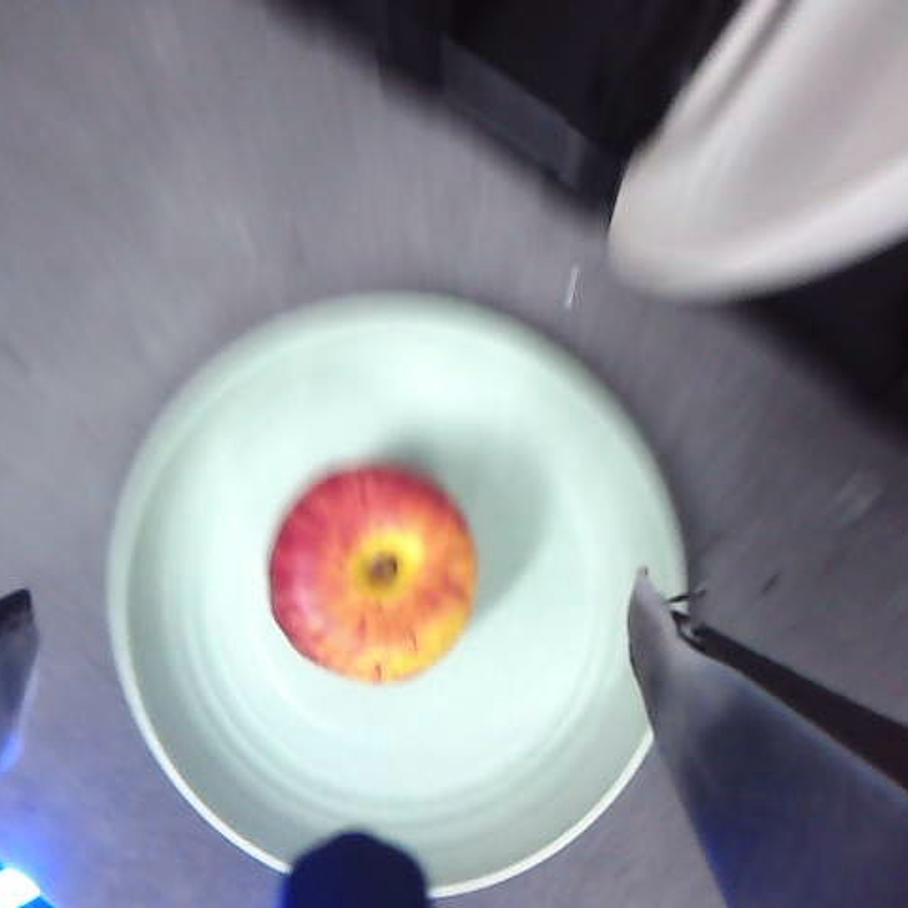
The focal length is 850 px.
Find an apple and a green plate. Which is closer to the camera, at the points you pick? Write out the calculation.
Apple: pixel (371, 566), depth ~ 25.8 cm
Green plate: pixel (481, 761), depth ~ 30.6 cm
Comparison: 25.8 < 30.6
Answer: apple
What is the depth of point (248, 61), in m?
0.34
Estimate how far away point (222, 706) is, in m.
0.31
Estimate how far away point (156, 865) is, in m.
0.32
